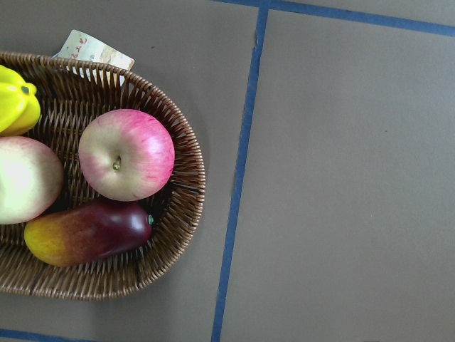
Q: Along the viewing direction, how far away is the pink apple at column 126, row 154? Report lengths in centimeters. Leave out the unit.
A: 27.0
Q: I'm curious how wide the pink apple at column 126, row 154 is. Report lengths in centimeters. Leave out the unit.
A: 7.8
